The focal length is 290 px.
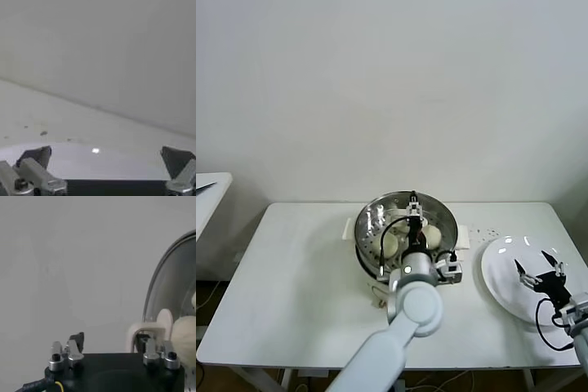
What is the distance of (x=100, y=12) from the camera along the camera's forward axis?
1.701 ft

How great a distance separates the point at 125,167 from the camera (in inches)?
14.84

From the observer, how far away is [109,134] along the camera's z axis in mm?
493

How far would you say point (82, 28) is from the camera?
1.749 ft

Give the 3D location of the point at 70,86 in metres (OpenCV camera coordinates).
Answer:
(-0.054, -0.023, 0.572)

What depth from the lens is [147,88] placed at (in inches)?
21.44

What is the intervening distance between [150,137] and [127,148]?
0.073 metres

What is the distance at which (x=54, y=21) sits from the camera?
540mm

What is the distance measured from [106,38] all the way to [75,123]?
165 millimetres

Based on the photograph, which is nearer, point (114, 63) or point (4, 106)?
point (4, 106)

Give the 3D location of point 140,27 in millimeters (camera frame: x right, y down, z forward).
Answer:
(75, -125, 512)

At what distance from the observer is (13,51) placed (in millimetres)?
573

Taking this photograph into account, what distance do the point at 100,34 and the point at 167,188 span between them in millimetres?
411

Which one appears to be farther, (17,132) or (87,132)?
(87,132)

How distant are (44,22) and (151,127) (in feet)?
0.937

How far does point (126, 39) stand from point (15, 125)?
245 mm

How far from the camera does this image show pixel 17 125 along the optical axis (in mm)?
440

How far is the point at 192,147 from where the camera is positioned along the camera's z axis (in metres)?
0.523

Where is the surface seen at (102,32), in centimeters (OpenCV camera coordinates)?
(0.8, -12.0, 52.8)

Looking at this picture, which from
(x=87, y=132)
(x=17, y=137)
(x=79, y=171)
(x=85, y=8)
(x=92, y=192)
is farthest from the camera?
(x=85, y=8)

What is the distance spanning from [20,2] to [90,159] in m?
0.338

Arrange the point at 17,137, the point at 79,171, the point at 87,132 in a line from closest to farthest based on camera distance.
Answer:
the point at 79,171
the point at 17,137
the point at 87,132
